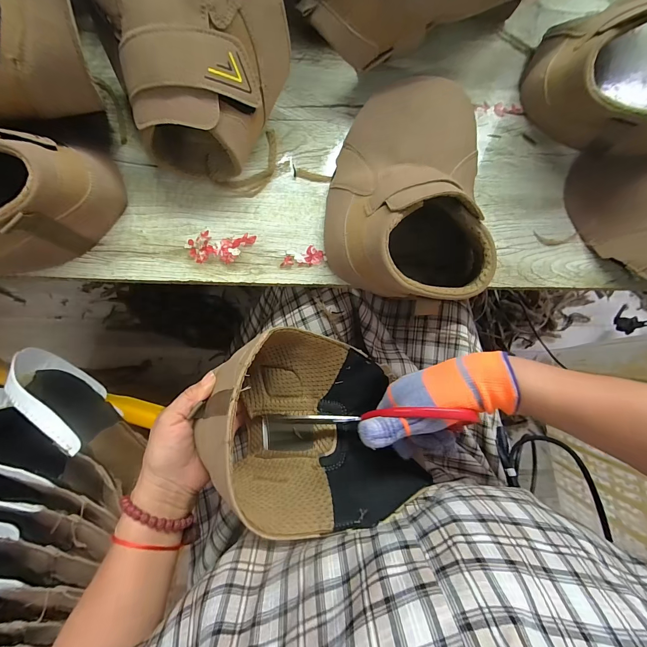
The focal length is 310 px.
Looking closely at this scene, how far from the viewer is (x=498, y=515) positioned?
21.1 centimetres

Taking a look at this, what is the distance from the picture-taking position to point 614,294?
0.930 meters

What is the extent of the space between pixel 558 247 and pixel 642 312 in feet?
2.736

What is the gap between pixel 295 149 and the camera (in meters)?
0.360

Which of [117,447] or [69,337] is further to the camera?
[69,337]

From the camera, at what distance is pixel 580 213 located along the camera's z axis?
0.365 metres

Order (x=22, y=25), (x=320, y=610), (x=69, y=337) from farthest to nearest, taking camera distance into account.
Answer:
1. (x=69, y=337)
2. (x=22, y=25)
3. (x=320, y=610)

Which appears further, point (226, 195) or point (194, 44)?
point (226, 195)

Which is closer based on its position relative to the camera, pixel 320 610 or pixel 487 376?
pixel 320 610

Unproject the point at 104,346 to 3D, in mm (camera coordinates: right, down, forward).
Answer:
(-593, 62, 848)

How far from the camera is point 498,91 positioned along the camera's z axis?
384 mm

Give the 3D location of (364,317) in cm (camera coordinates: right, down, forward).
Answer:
(4.9, -0.8, 37.6)

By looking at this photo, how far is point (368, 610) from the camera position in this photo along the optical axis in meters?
0.157

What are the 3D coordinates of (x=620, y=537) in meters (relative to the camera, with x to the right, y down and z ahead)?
(0.615, 0.443, 0.648)

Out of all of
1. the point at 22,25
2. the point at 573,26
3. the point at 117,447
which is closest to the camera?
the point at 22,25

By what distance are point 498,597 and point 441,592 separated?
2.7 cm

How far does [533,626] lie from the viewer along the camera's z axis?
0.146 meters

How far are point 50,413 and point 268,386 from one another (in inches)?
8.17

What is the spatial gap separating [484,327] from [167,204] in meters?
0.788

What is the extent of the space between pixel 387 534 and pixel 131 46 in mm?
420

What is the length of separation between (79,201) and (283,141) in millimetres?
213

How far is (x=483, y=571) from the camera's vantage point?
0.543ft

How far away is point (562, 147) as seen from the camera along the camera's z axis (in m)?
0.380
